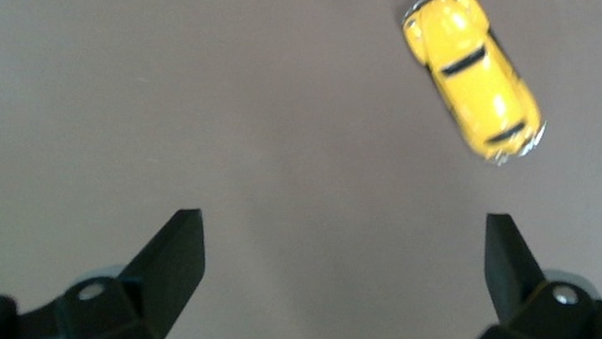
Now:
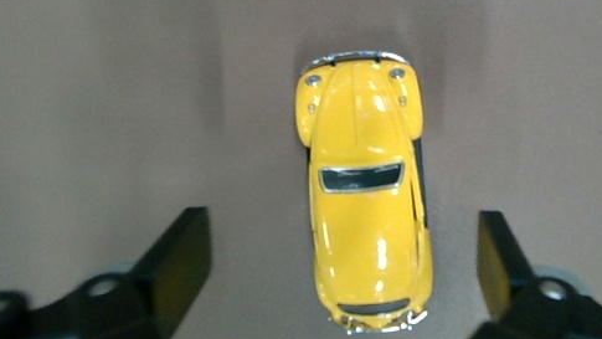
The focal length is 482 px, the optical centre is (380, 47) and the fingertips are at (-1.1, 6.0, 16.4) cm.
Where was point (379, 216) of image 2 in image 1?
[484, 80]
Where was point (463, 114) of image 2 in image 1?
[510, 2]
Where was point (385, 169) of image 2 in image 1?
[475, 53]
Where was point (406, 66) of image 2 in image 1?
out of view
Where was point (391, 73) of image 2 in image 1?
out of view
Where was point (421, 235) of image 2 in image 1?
[516, 83]
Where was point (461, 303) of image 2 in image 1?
[563, 120]
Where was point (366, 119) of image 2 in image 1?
[452, 30]
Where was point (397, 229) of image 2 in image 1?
[499, 83]
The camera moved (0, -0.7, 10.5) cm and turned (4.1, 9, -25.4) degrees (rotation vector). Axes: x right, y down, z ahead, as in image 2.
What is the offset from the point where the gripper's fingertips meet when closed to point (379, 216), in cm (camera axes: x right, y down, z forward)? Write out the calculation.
In image 1: (484, 80)
Lens distortion: small
Without the rotation = (484, 80) rotated by (-4.1, -9, 25.4) degrees = (378, 138)
Parallax in y = 138 - 216 = -78 px
Pixels from centre = 138 - 47 = 91 px
Depth = (focal length · move down - pixels from centre · move ahead) / parallax = (482 · (-0.7) - 91 · 10.5) / (-78) = (-337.4 - 955.5) / (-78) = -1292.9 / (-78) = 16.6 cm
Right of the camera = (x - centre x) · depth / focal length = (379 - 380) · 16.6 / 482 = 0.0 cm
Down from the camera = (y - centre y) · depth / focal length = (216 - 47) · 16.6 / 482 = 5.8 cm
From the fingertips = (right, down, depth) - fingertips = (0.0, 5.8, 16.6) - (-1.1, 6.0, 16.4) = (1.1, -0.2, 0.2) cm
If I closed now, would that point be between the fingertips? yes
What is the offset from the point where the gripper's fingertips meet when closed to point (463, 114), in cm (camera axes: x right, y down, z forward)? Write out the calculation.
In image 1: (510, 2)
Lens distortion: small
Without the rotation = (510, 2) rotated by (-4.1, -9, 25.4) degrees = (433, 78)
Parallax in y = 78 - 114 = -36 px
Pixels from centre = 78 - 47 = 31 px
Depth = (focal length · move down - pixels from centre · move ahead) / parallax = (482 · (-0.7) - 31 · 10.5) / (-36) = (-337.4 - 325.5) / (-36) = -662.9 / (-36) = 18.4 cm
Right of the camera = (x - centre x) · depth / focal length = (463 - 380) · 18.4 / 482 = 3.2 cm
Down from the camera = (y - centre y) · depth / focal length = (114 - 47) · 18.4 / 482 = 2.6 cm
From the fingertips = (right, down, depth) - fingertips = (3.2, 2.6, 18.4) - (-1.1, 6.0, 16.4) = (4.3, -3.4, 2.0) cm
If I closed now, would that point be between the fingertips? no
